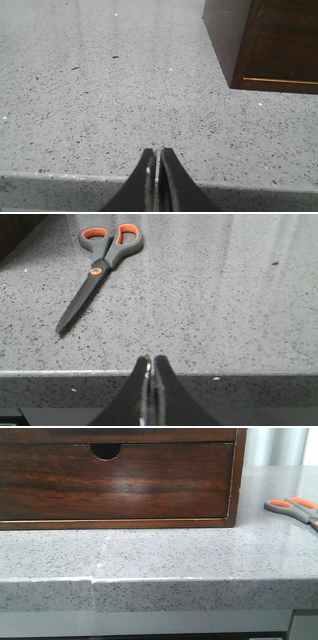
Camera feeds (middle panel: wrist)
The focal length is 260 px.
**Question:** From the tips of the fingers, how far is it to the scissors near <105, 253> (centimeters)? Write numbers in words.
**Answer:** nineteen centimetres

